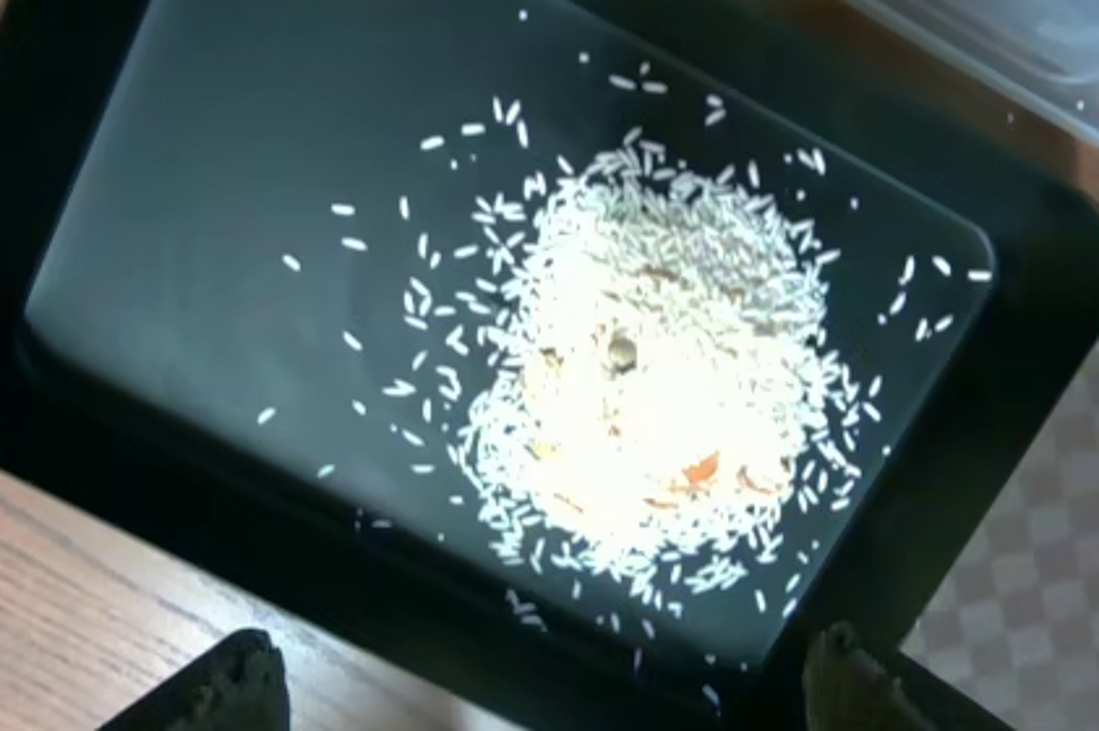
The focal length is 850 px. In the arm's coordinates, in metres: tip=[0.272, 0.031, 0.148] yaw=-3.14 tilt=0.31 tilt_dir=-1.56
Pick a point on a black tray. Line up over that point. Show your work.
Black tray: at (105, 327)
Going straight down, the gripper lands at: (536, 411)
Error right in the image ~ -0.128 m
Error up in the image ~ 0.022 m
Image right, in the arm's axes = (cos(yaw), sin(yaw)) = (cos(-3.14), sin(-3.14)) = (-1.000, -0.002)
Image up, in the arm's axes = (-sin(yaw), cos(yaw)) = (0.002, -1.000)
Move = error right * image right + error up * image up = -0.128 * (-1.000, -0.002) + 0.022 * (0.002, -1.000) = (0.128, -0.022) m
Goal = tip + move = (0.272, 0.031) + (0.128, -0.022) = (0.400, 0.009) m
Distance to move = sqrt(0.128**2 + (-0.022)**2) = 0.130 m
Lined up to begin with (within 0.02 m)? 0.130 >= 0.02, so no
